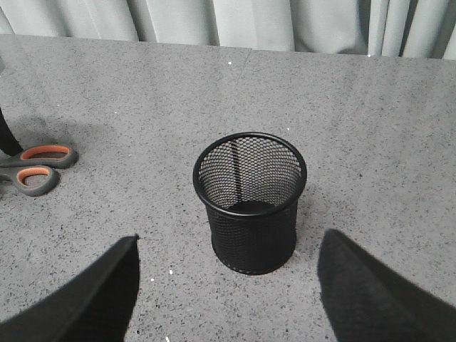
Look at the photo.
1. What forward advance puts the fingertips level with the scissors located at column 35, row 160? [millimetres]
The scissors located at column 35, row 160: 303 millimetres.
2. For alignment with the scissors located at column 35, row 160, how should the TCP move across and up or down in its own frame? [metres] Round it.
Shift 0.23 metres left and 0.07 metres down.
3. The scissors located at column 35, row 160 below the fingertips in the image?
No.
